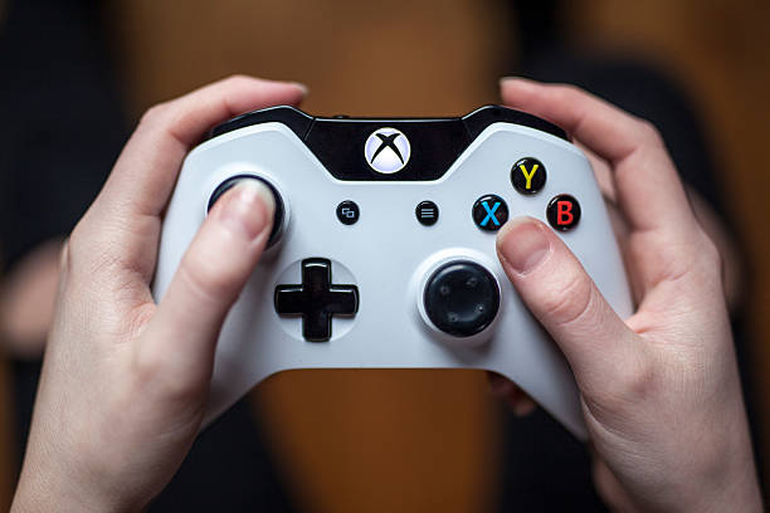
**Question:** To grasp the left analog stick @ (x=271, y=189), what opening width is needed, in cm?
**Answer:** 2.2 centimetres

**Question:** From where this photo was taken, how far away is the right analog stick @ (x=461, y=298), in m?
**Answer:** 0.340 metres

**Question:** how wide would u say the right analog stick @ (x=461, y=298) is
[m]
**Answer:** 0.024 metres

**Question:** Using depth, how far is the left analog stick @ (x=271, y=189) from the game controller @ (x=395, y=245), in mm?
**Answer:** 44 millimetres

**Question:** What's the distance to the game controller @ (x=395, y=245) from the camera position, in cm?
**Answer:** 34.7 centimetres

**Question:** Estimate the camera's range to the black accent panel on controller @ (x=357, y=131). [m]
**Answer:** 0.345 metres

